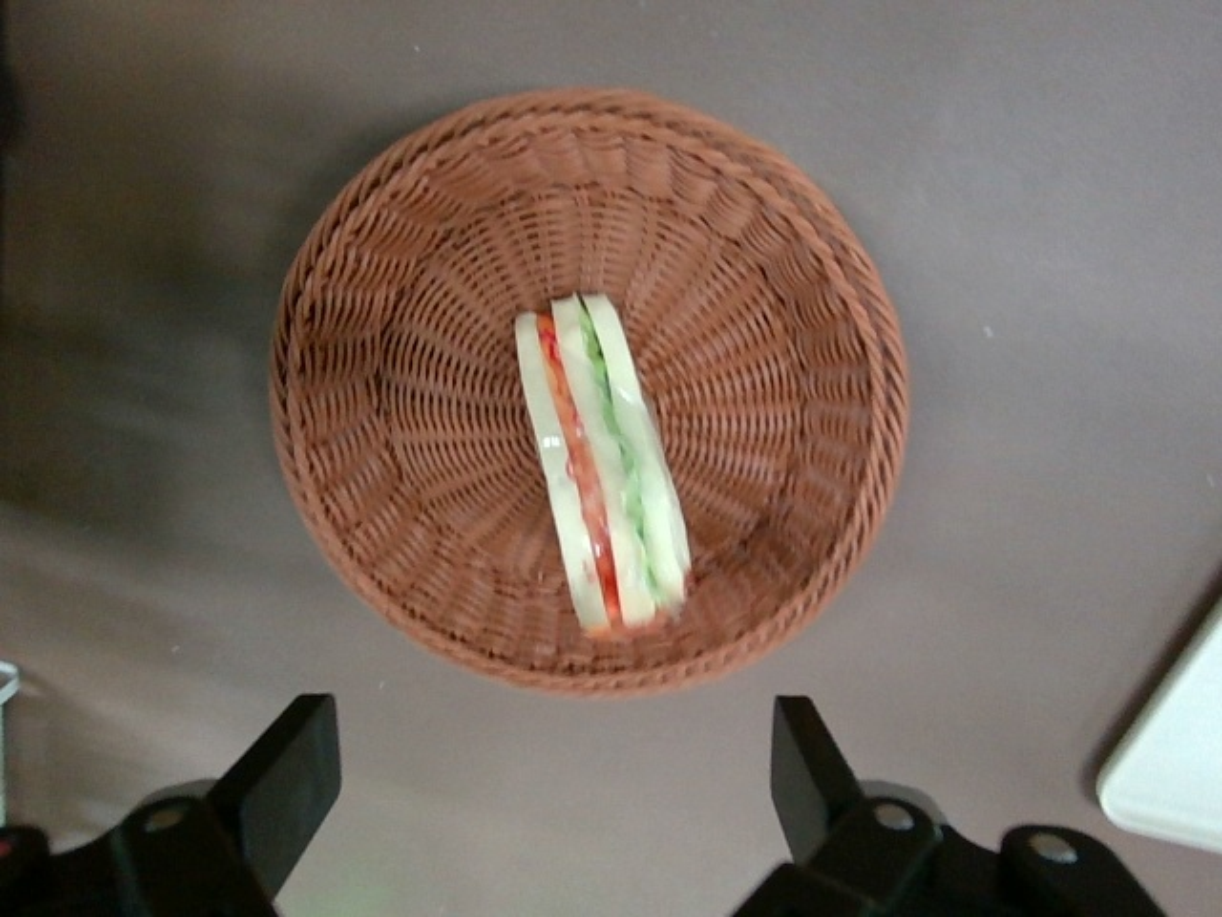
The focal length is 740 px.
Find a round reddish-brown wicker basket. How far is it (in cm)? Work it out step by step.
Location: (384, 289)
Edge pixels: (272, 391), (905, 391)
Size in the image = 905 - 272 = 633 px
Physical size ≈ 28.6 cm
Distance = focal length · physical size / size in the image = 740 · 28.6 / 633 = 33.4 cm
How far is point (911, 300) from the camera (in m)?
0.358
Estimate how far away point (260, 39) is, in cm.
33.0
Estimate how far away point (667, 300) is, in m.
0.348
